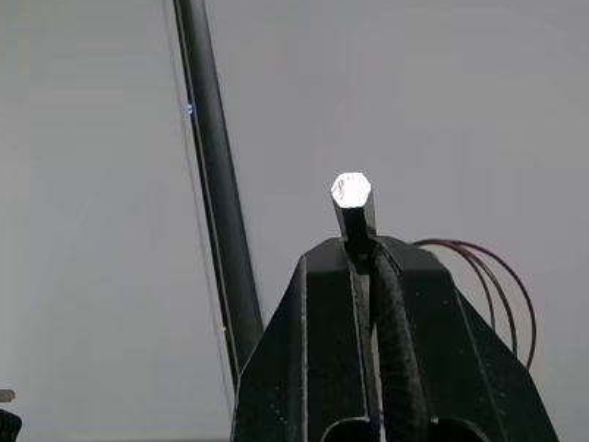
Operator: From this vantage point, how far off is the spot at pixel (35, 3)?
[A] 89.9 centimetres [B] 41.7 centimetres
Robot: [A]
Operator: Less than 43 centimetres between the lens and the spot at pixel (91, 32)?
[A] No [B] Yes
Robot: [A]
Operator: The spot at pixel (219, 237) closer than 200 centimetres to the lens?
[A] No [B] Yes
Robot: [B]
